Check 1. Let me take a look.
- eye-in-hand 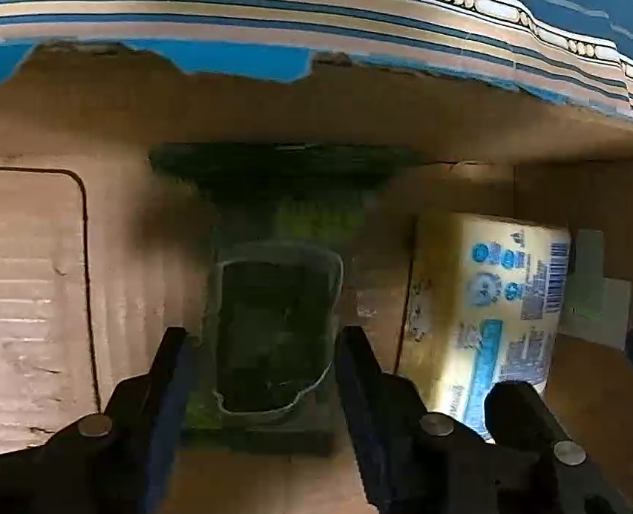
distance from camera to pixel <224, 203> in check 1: 6.5in
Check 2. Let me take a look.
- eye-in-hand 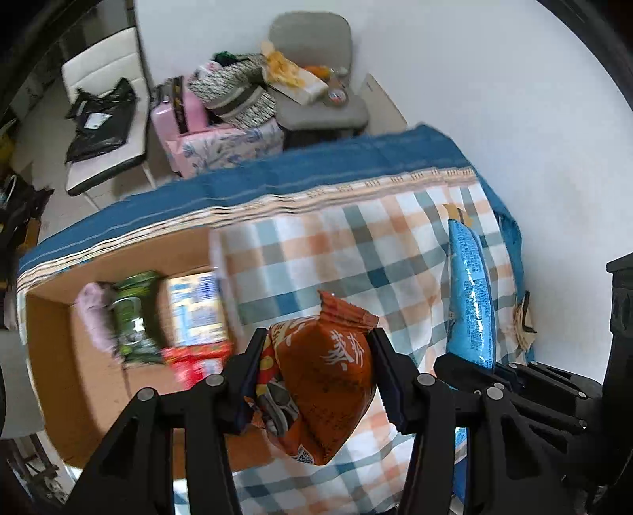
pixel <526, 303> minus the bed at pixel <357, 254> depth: 3.0in
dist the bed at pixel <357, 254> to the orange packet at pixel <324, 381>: 11.9in
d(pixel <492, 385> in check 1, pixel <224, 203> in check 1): 4.9in
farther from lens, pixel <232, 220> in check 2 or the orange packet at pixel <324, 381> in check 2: Pixel <232, 220> in check 2
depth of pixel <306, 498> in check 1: 8.1in
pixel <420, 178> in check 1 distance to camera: 7.7in
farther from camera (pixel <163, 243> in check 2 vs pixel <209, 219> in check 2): Pixel <209, 219> in check 2
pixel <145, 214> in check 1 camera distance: 6.2in
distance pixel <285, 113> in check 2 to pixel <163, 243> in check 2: 33.0in
